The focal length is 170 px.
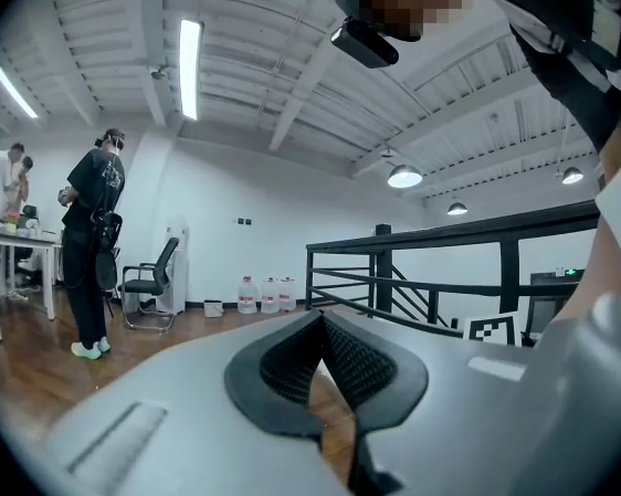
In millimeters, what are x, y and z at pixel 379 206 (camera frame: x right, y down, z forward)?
(1649, -992, 3707)

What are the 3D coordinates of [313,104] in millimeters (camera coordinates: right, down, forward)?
(12, -1612, 1493)

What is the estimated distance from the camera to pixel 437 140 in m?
2.164

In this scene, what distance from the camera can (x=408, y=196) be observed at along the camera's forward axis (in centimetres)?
429.5

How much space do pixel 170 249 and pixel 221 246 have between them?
32.51 inches

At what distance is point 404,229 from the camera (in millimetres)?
4132

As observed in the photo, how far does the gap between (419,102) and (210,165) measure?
316.4 cm

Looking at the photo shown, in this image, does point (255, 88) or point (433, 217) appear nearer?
point (255, 88)

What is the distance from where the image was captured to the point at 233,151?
232.0cm

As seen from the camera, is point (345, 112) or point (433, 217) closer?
point (345, 112)

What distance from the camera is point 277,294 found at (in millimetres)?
2418

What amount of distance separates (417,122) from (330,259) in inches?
107.48

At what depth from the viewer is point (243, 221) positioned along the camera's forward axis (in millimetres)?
2439

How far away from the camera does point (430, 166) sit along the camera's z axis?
302.3 centimetres

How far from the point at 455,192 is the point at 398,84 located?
4419 mm

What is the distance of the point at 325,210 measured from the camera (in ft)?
9.963

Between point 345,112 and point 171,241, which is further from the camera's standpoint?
point 345,112
